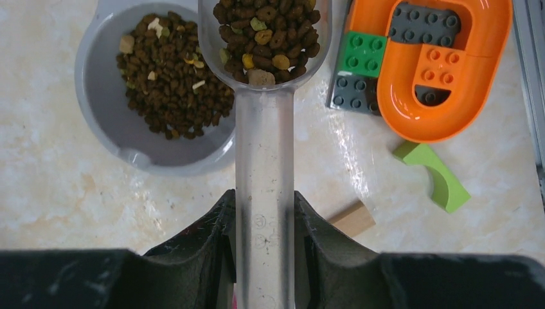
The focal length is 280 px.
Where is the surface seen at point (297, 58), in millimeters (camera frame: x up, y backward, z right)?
(45, -127, 12)

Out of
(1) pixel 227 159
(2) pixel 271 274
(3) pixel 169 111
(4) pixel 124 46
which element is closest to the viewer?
(2) pixel 271 274

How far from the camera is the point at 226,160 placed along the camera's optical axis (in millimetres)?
275

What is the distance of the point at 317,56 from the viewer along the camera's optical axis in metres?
0.126

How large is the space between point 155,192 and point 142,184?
0.015 meters

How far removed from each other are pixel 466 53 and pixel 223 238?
0.817 feet

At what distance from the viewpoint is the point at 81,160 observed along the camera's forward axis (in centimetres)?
27.6

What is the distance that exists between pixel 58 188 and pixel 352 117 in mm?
306

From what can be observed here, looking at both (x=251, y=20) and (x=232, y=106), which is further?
(x=232, y=106)

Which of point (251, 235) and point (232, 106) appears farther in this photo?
point (232, 106)

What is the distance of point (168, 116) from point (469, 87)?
0.854 ft

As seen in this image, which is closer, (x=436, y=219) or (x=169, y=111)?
(x=169, y=111)

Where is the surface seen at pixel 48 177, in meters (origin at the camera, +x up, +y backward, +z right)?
(-0.022, -0.281, -0.229)

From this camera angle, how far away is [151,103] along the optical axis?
9.71 inches

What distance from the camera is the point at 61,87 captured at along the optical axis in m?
0.260

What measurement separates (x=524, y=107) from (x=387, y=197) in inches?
6.11

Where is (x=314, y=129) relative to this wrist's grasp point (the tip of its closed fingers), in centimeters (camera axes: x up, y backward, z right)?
(4.7, -12.0, 4.4)

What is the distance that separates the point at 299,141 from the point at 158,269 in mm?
237

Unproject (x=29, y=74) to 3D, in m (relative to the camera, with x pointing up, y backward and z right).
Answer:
(0.077, -0.257, -0.228)

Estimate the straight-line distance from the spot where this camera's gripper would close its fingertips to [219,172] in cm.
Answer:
13.9

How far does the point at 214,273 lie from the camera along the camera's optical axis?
2.70 inches

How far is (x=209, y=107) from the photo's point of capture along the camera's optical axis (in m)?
0.253

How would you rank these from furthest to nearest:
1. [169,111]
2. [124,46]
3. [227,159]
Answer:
[227,159], [169,111], [124,46]

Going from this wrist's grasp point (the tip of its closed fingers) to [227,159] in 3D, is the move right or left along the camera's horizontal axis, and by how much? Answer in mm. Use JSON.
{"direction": "left", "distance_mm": 41}

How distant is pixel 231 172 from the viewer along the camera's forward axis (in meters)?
0.279

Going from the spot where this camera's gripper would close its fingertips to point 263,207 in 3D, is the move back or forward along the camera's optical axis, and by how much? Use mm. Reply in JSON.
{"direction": "back", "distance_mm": 37}

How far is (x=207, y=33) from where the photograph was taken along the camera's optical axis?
0.408 ft
